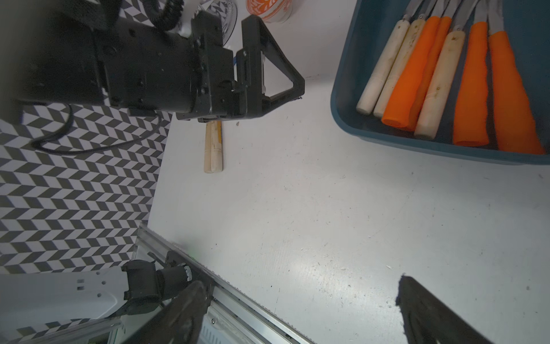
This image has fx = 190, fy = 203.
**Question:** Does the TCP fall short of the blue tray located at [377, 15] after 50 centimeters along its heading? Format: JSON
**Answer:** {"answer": false}

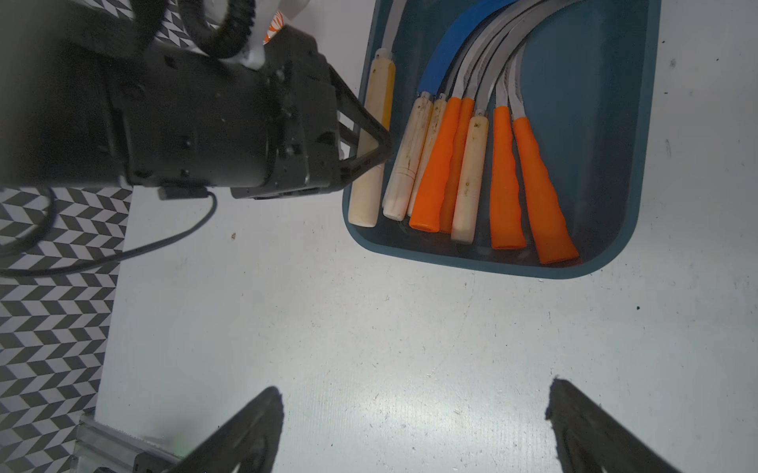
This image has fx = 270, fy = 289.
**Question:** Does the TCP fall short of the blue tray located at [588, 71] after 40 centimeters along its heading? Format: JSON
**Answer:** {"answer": false}

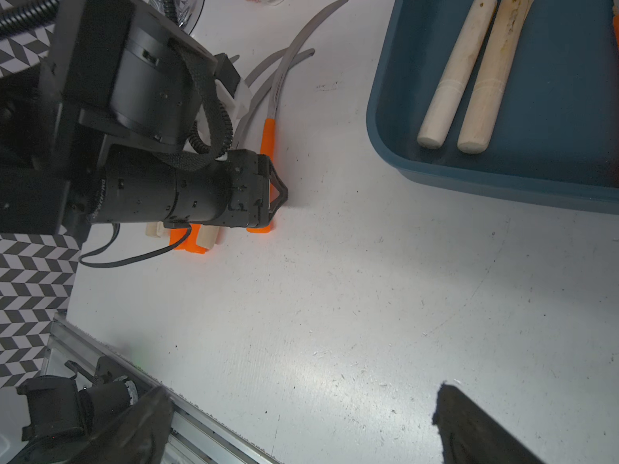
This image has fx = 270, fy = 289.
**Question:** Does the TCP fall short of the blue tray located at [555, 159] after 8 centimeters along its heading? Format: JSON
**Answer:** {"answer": true}

